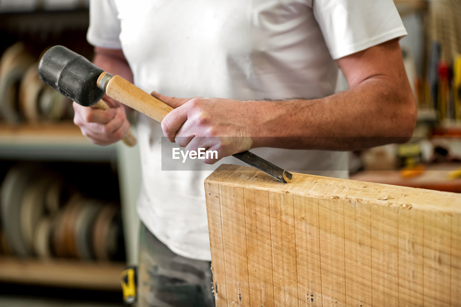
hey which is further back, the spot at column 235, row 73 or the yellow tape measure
That would be the yellow tape measure.
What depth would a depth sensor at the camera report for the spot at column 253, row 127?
It's roughly 67.8cm from the lens.
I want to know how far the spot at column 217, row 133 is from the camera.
Roughly 65.7cm from the viewpoint.
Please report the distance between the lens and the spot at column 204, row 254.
Roughly 83.8cm.
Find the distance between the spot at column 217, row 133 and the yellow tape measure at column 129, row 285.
I get 46.1cm.
